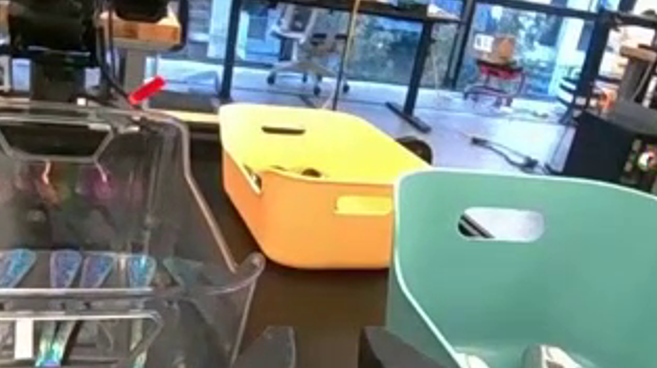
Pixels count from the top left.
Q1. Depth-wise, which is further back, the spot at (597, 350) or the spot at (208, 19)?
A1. the spot at (208, 19)

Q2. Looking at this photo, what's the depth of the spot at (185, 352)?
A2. 10.2in

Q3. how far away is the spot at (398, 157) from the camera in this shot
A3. 24.0in

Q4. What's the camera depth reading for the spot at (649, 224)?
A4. 16.5in

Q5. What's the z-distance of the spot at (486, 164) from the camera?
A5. 145.5in

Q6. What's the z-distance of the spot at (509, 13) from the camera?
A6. 180.0in

